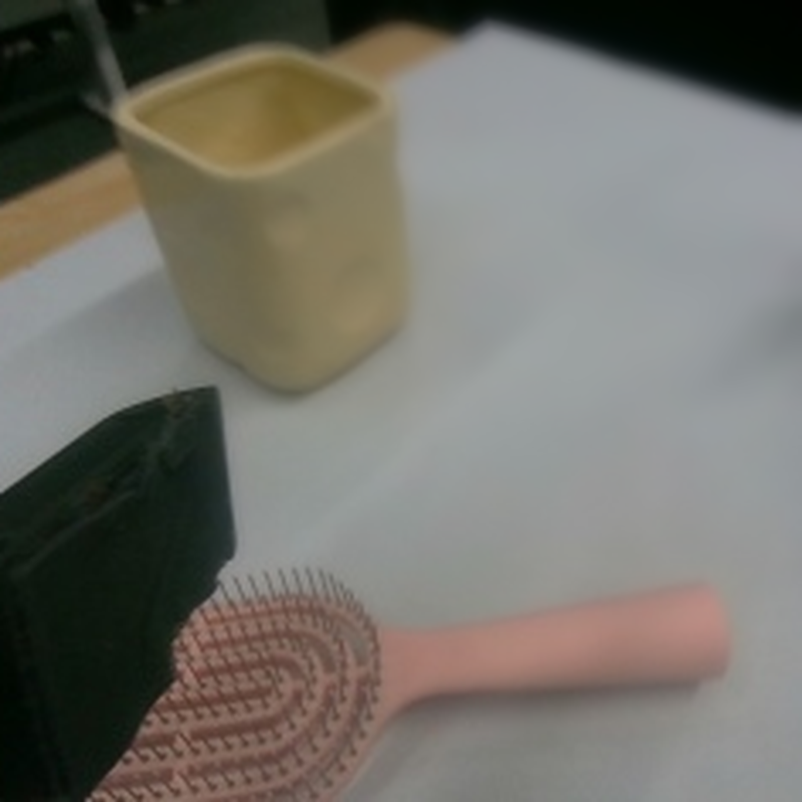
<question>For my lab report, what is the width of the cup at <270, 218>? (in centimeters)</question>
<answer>10.0 cm</answer>
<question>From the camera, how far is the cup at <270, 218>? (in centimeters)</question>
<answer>25.0 cm</answer>
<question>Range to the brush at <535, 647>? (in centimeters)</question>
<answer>22.4 cm</answer>
